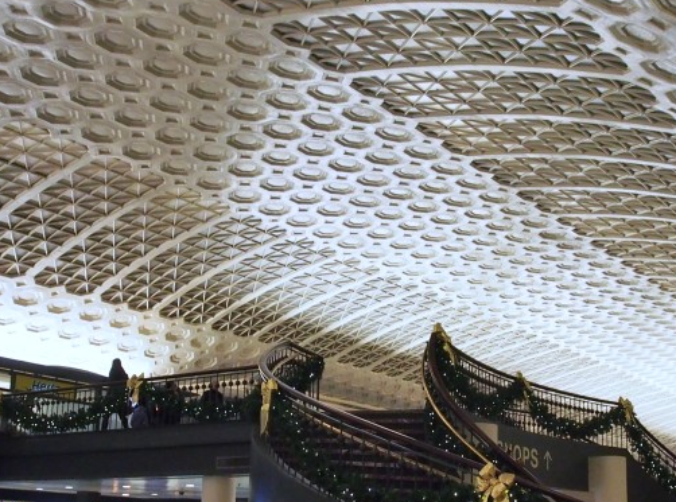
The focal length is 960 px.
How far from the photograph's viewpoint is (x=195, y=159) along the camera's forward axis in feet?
95.0

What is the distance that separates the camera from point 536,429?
1726 centimetres

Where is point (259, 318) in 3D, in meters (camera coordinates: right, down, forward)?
(-3.53, 3.05, 43.13)

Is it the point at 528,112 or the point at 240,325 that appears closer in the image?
the point at 528,112

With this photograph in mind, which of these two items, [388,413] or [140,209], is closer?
[388,413]

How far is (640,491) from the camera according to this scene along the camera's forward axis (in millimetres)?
16931

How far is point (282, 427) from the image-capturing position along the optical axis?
1351cm

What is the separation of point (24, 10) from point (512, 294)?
25.1 meters

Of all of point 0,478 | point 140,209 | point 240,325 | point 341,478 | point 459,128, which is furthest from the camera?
point 240,325

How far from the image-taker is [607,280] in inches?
1477

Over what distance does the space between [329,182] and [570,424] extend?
48.6 ft

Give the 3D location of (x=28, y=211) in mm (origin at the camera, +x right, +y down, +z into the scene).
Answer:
(-10211, -1256, 32225)

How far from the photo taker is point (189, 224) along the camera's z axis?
1336 inches

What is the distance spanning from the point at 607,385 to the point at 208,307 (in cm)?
2819

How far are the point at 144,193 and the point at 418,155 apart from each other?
9342mm

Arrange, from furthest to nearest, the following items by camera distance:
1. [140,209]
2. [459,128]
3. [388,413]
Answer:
[140,209], [459,128], [388,413]

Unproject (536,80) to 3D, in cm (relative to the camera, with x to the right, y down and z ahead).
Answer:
(472, -404, 2293)

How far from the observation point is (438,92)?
24.9 metres

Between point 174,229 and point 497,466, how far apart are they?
2504 centimetres

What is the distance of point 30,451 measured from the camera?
67.4 ft

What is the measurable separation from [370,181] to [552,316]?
55.5ft

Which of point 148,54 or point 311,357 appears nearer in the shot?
point 311,357

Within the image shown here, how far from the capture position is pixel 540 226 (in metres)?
32.6
